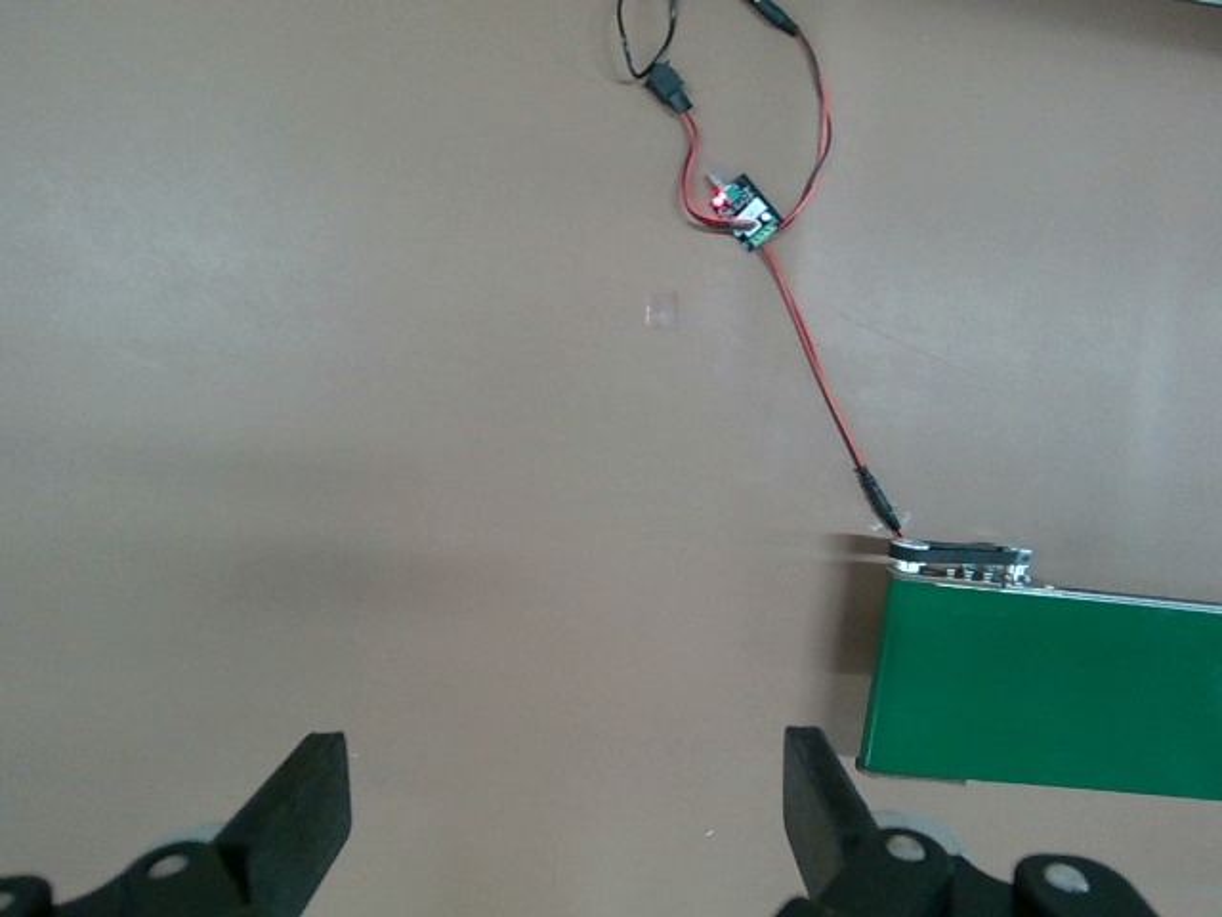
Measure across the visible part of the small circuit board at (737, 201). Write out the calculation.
Actual size: about 5.8 cm
Opposite edges: (719, 178), (767, 238)
Size in the image = sqrt((767 - 719)^2 + (238 - 178)^2) = 77 px
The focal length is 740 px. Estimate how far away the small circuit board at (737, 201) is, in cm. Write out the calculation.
Distance = focal length * actual size / size in the image = 740 * 5.8 / 77 = 55.7 cm
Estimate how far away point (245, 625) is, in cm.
58.8
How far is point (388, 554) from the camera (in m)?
0.587
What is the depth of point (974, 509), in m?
0.603
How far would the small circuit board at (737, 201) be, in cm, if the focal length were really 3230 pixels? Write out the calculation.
Distance = focal length * actual size / size in the image = 3230 * 5.8 / 77 = 243.3 cm
